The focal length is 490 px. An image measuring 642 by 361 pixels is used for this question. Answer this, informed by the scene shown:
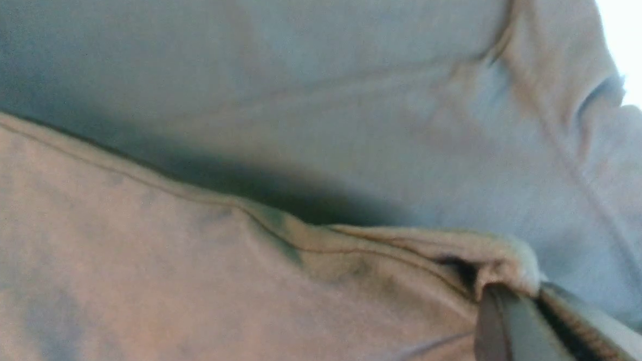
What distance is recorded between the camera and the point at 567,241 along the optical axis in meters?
0.204

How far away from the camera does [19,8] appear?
0.191 m

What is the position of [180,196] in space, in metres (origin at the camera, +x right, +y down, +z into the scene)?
(-0.055, 0.006, 0.196)

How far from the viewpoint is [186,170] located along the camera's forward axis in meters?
0.202

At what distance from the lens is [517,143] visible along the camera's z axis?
19.5 centimetres

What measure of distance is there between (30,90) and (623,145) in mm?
235

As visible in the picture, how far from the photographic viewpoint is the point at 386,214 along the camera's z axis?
202mm

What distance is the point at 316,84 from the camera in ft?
0.636

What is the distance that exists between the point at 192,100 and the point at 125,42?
3.2 cm

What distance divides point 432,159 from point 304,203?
2.17 inches

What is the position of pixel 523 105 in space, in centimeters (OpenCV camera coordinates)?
(8.0, -3.0, 19.3)

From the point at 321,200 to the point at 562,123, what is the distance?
101 millimetres

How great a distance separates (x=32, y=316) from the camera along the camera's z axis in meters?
0.208

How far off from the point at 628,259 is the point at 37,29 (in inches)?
10.03

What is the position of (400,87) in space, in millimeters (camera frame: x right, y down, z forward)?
(31, -37, 194)

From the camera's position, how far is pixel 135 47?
19.2 centimetres

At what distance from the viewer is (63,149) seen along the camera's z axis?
7.69 inches
